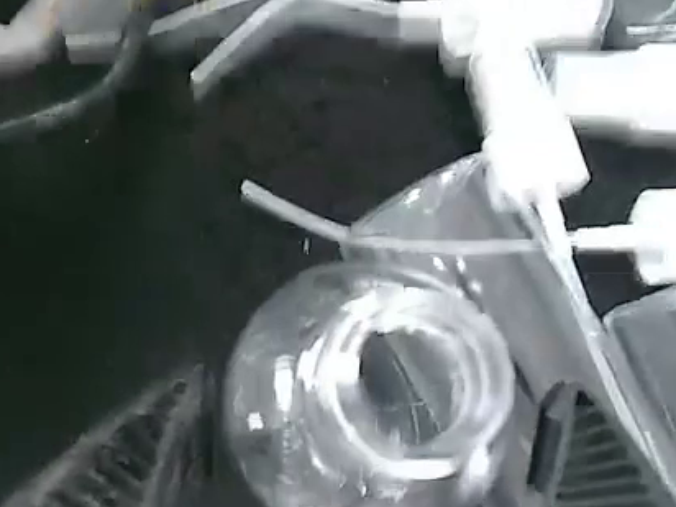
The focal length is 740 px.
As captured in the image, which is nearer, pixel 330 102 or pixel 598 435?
pixel 598 435

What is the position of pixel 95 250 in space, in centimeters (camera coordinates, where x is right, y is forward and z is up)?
(-6.3, 18.9, 0.1)

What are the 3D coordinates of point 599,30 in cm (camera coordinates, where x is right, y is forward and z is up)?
(6.9, 21.1, 5.9)

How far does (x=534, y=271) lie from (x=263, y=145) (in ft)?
0.255

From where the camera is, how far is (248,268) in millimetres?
192

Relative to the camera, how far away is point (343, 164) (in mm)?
205

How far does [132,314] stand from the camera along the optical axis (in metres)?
0.185

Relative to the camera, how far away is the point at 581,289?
0.636 ft

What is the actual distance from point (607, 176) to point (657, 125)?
1.7 centimetres

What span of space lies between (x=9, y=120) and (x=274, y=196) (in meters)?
0.075

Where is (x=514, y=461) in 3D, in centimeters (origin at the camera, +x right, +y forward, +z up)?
(4.3, 18.4, -5.1)

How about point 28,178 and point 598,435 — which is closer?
point 598,435

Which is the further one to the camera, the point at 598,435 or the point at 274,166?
the point at 274,166

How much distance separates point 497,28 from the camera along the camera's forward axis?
206mm

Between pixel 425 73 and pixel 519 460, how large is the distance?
0.355 feet

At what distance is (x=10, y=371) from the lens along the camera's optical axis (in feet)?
0.581

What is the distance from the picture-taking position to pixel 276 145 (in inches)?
8.04

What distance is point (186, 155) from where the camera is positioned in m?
0.200

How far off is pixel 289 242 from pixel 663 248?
0.319 ft

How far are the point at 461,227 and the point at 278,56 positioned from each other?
0.073 meters

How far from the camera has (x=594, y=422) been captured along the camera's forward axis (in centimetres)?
11.9
